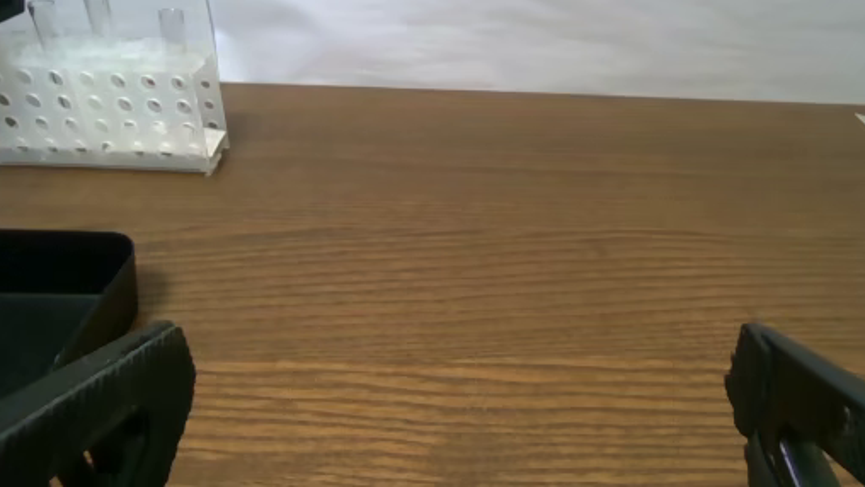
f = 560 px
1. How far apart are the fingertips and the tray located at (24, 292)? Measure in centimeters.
~34.6cm
